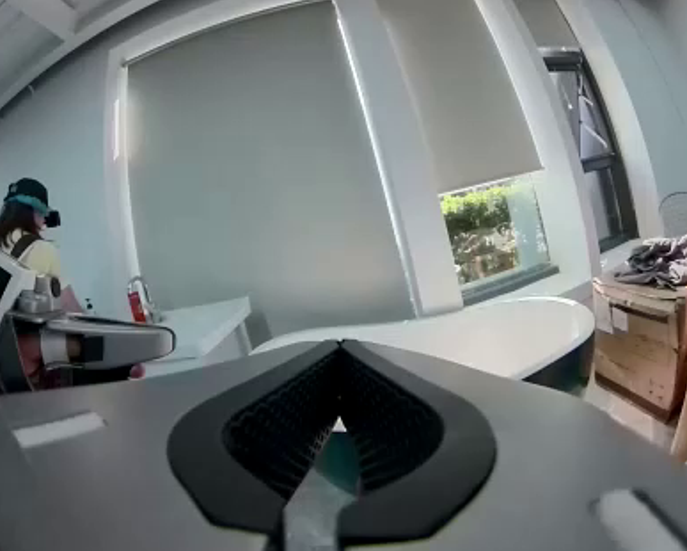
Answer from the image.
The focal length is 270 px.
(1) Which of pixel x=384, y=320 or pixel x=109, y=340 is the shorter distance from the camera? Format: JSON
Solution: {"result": "pixel x=109, y=340"}
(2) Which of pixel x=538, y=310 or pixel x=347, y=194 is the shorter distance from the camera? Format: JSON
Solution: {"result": "pixel x=538, y=310"}
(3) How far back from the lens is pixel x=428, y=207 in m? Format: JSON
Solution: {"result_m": 1.21}
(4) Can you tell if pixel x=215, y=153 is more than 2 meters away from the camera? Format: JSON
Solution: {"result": false}
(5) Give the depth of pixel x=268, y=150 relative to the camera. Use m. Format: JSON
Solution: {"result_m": 1.32}
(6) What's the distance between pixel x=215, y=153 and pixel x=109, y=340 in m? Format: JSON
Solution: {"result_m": 1.47}
